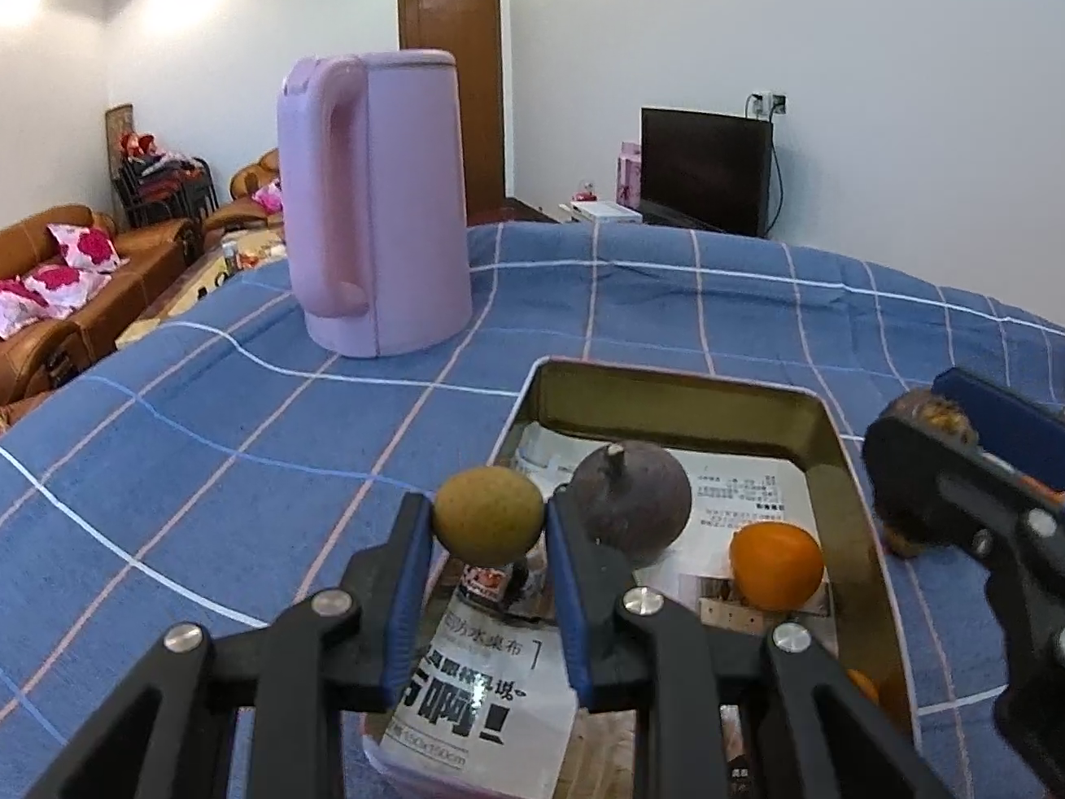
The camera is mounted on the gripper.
Operator: If an outpainting tool extended the scene outward past the dark round fruit near [636, 502], away from the pink kettle near [376, 201], which border would grow, right or left?
Robot: Right
Operator: Which side edge of the image does the pink kettle near [376, 201] manage to be nearer to than the dark round fruit near [636, 502], left or right?
Robot: Left
Operator: Want the orange near [779, 565] closer to the image centre? Push it from which side, right or left?
Robot: Right
Operator: If you cut out the small yellow-green fruit near [490, 512] and the orange near [779, 565] and pasted them in a row reversing their left-to-right order, which would be leftmost, the small yellow-green fruit near [490, 512] or the orange near [779, 565]?
Robot: The orange
